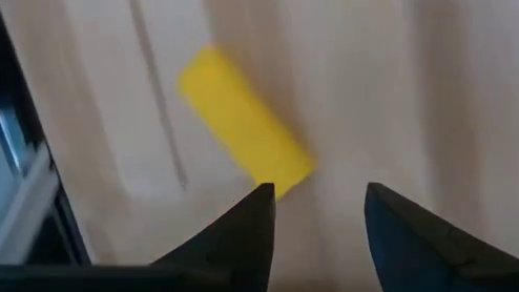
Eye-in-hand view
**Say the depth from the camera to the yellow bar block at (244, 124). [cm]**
17.1 centimeters.

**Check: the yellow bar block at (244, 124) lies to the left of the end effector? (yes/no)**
Yes.

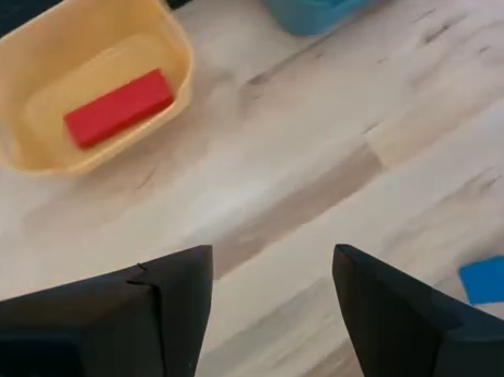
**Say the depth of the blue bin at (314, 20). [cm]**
28.6 centimeters.

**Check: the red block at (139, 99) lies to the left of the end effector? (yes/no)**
Yes.

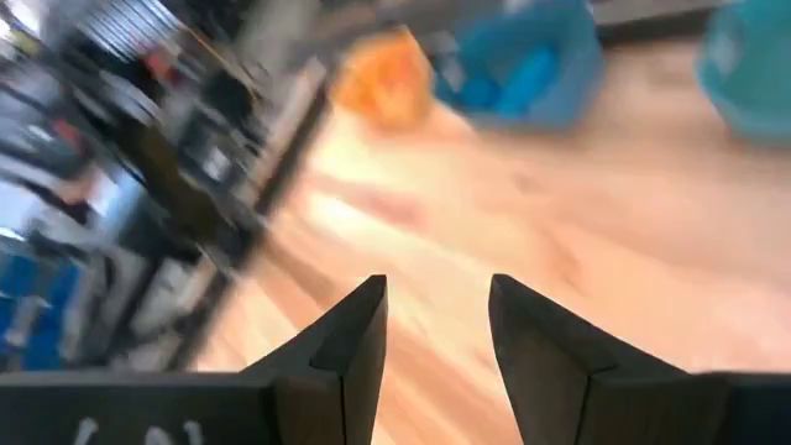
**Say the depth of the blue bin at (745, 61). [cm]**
25.7 centimeters.

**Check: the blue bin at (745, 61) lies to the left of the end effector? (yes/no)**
No.

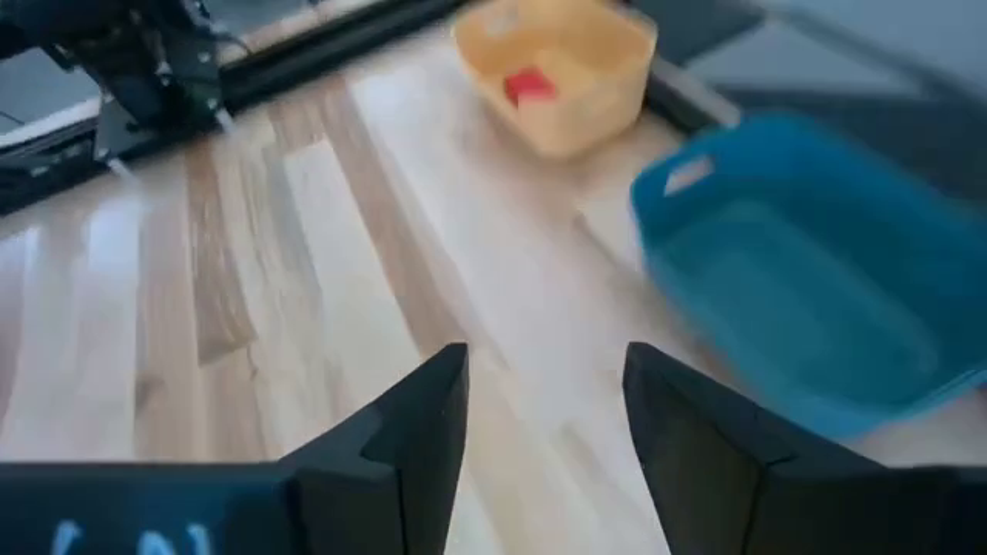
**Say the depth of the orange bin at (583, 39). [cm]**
40.7 centimeters.

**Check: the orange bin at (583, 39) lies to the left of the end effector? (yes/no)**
No.

